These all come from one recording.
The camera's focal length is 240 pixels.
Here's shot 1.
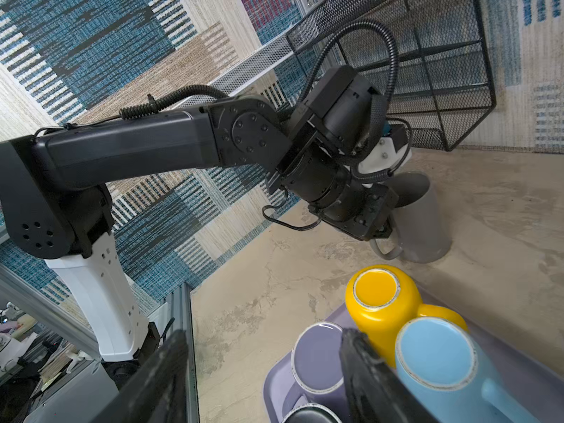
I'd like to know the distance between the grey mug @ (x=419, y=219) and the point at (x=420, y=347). Looks like 0.181 metres.
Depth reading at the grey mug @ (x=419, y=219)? I'd estimate 0.349 metres.
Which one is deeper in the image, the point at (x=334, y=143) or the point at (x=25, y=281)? I think the point at (x=25, y=281).
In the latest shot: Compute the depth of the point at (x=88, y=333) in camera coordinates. Maybe 0.658 metres.
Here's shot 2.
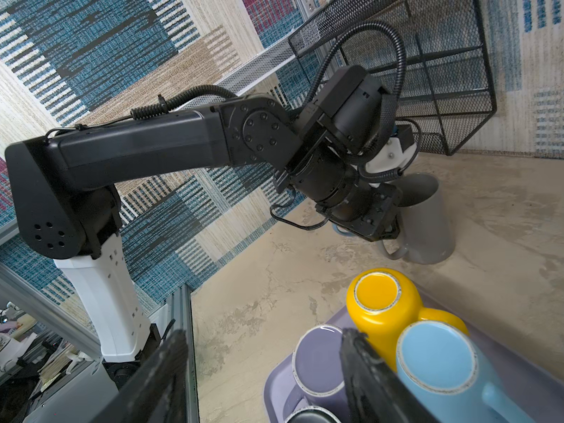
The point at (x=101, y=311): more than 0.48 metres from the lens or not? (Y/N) N.
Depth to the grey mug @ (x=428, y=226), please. Its depth is about 0.354 metres.
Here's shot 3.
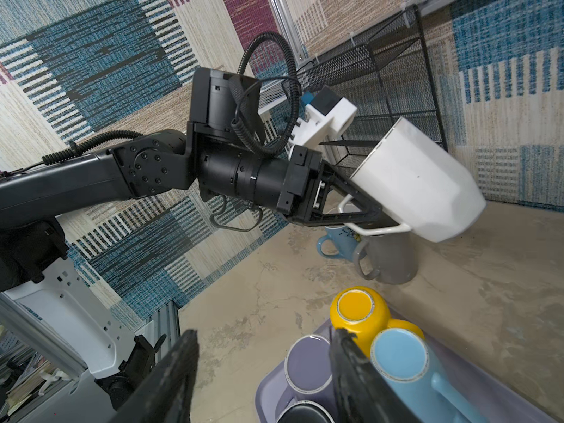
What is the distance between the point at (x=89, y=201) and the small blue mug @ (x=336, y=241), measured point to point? Estimated: 0.433 metres.
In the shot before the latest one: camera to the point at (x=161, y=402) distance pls 0.072 metres from the camera.
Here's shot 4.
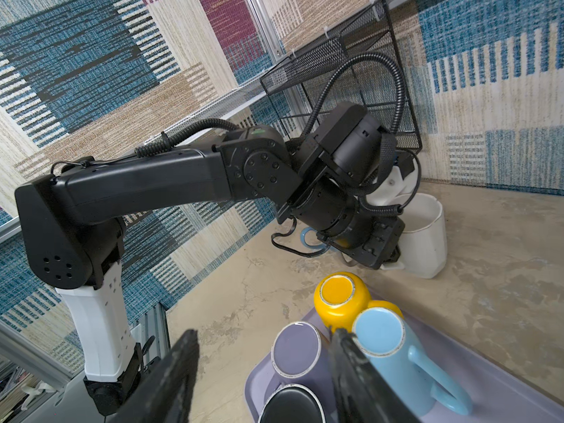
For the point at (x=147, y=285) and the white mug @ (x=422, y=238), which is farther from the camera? Probably the point at (x=147, y=285).
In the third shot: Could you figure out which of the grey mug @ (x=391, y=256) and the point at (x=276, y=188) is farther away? The grey mug @ (x=391, y=256) is farther.
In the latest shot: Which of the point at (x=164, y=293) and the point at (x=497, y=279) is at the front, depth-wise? It looks like the point at (x=497, y=279) is nearer.
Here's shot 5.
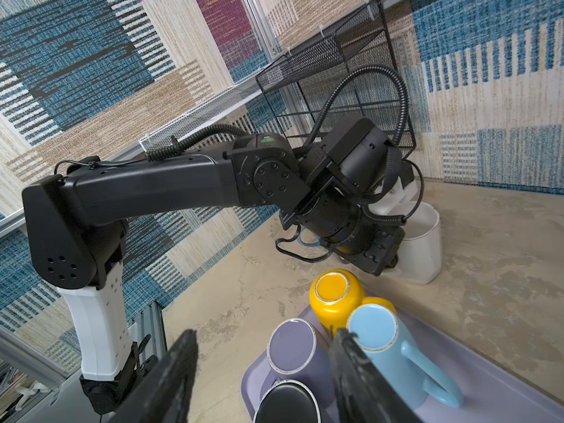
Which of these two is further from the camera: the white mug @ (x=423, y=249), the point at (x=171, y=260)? The point at (x=171, y=260) is farther.
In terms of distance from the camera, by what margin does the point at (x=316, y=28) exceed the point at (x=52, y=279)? by 0.357 metres
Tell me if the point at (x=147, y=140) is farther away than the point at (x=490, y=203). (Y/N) Y.
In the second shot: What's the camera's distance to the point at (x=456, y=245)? 0.398 metres from the camera.
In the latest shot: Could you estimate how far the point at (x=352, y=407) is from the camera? Roughly 0.079 metres.
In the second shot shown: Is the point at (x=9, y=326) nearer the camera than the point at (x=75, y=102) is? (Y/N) N.
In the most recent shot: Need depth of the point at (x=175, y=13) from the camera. Around 0.614 metres.
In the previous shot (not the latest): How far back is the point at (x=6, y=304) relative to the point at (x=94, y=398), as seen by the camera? Roughly 0.190 metres.
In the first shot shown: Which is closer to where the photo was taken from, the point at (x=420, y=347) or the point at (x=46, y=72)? The point at (x=420, y=347), by the look of it.
